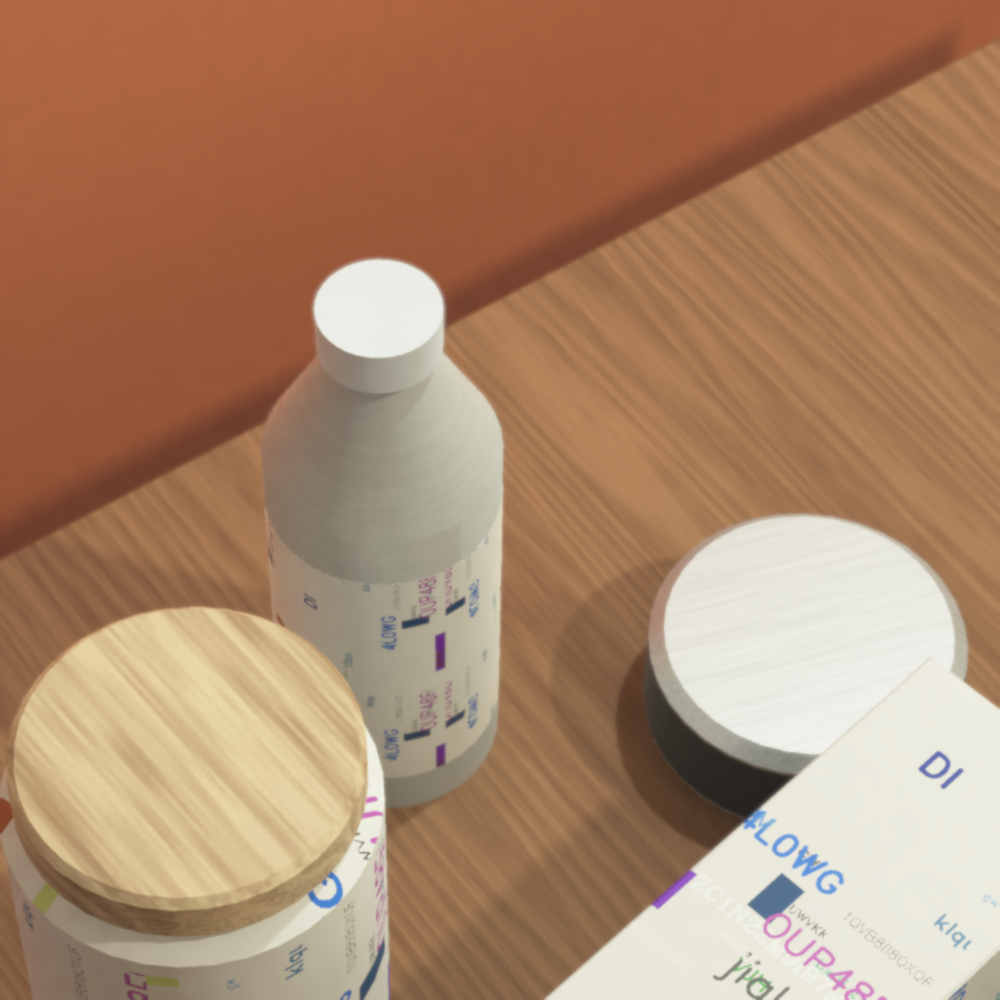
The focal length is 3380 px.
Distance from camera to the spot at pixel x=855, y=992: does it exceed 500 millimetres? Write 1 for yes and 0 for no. 1
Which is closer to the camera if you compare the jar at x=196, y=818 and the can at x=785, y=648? the jar
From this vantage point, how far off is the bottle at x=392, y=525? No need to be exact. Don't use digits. eight hundred seven millimetres
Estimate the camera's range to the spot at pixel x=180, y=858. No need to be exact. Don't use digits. seven hundred twenty-four millimetres
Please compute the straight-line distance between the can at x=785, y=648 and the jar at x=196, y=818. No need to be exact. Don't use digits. two hundred seventeen millimetres
